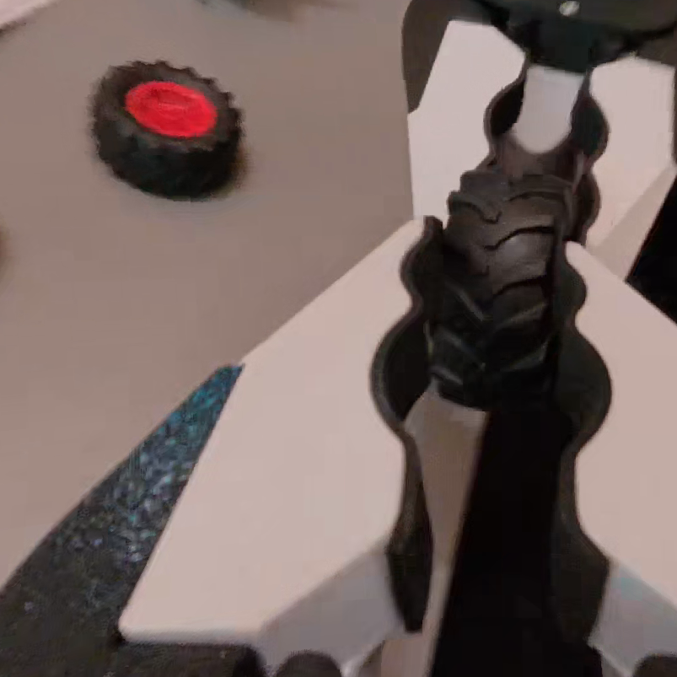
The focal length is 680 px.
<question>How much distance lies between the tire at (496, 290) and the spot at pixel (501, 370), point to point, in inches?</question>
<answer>It comes to 0.7 inches.</answer>
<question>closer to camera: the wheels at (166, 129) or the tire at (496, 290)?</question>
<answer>The tire, by the look of it.</answer>
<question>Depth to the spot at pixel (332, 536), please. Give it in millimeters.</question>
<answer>Estimated at 75 millimeters.</answer>
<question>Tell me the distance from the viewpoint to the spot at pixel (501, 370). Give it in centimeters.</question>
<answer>That's 13.3 centimeters.</answer>
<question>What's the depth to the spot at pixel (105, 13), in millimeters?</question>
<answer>It's about 345 millimeters away.</answer>
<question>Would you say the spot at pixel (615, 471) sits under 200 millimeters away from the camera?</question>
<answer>yep</answer>
